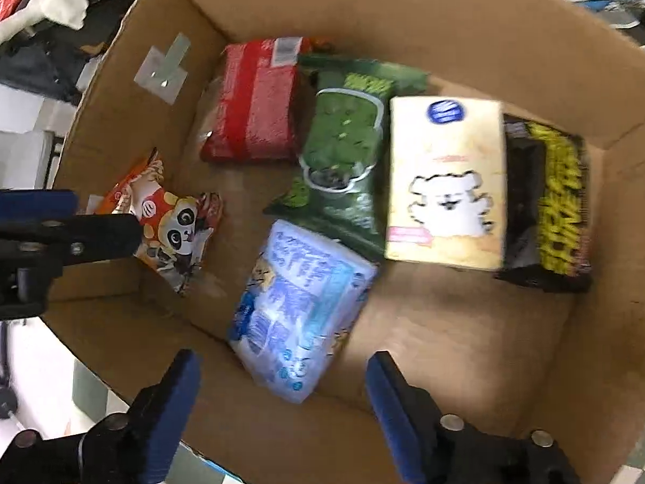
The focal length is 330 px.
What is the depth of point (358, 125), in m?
0.159
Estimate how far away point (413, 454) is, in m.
0.069
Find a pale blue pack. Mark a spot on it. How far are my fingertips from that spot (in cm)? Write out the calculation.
Where the fingertips would meet: pixel (284, 363), depth ≈ 12.9 cm
Pale blue pack: pixel (297, 310), depth ≈ 17.8 cm
Ahead = object depth − fingertip depth = 17.8 − 12.9 = 4.9 cm
Right of the fingertips ≈ 0.8 cm
Down from the fingertips ≈ -1.6 cm
Straight-line distance = √(ahead² + right² + down²) = √(4.9² + 0.8² + (-1.6)²) = 5.2 cm
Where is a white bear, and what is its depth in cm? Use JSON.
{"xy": [445, 181], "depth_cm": 14.2}
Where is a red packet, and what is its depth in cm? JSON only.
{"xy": [255, 106], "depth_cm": 19.0}
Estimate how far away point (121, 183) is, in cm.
21.0
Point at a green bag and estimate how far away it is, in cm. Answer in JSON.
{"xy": [343, 149], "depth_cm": 16.3}
